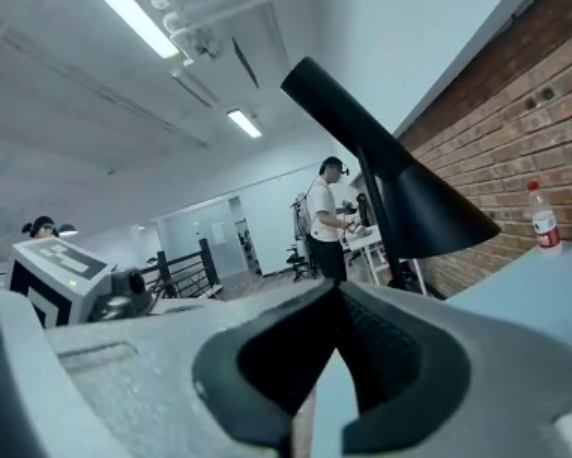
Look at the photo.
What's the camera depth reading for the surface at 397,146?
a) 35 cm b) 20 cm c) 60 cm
b

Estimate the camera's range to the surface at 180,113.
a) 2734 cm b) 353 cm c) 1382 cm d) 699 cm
b

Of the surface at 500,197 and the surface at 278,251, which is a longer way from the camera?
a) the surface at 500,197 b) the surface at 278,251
b

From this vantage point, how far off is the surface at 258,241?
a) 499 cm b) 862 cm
a

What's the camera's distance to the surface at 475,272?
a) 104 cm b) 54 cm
a

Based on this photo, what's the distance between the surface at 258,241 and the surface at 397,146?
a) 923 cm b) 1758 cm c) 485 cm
c

